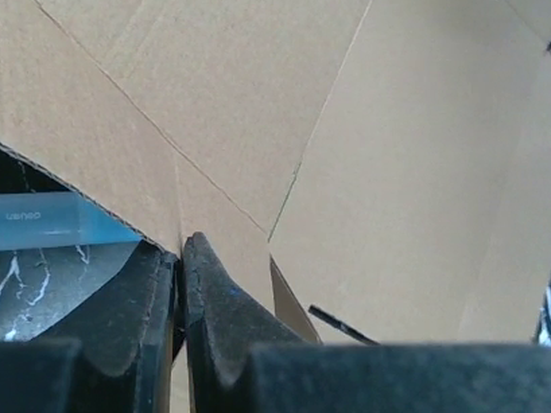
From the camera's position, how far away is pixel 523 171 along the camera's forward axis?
425mm

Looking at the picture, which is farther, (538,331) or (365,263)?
(538,331)

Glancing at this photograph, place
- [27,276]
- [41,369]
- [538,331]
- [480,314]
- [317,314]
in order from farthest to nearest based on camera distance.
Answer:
1. [538,331]
2. [480,314]
3. [317,314]
4. [27,276]
5. [41,369]

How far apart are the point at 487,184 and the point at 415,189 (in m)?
0.067

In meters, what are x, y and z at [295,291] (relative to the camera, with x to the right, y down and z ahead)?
(0.009, 0.043, 0.307)

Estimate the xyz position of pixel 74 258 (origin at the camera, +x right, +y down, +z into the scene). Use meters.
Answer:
(-0.091, 0.024, 0.257)

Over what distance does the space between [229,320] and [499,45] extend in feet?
1.254

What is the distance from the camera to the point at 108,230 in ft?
0.843

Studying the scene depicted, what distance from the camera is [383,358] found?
1.38 inches

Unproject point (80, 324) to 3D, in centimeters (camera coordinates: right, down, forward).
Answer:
(-2.8, 1.7, 8.2)

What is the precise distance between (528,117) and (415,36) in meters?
0.114

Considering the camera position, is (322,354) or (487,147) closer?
(322,354)

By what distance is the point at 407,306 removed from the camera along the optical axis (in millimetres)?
354

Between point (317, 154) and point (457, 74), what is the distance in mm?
127

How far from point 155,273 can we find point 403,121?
0.910 feet

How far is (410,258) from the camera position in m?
0.357

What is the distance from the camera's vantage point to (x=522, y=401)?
0.034 metres

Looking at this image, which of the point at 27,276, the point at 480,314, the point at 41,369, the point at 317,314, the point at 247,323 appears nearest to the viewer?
the point at 41,369

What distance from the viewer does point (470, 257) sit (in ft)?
1.277

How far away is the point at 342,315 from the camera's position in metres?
0.325

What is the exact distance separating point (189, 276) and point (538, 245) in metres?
0.379

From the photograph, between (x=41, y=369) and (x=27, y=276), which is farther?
(x=27, y=276)

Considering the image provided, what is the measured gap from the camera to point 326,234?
0.322 metres
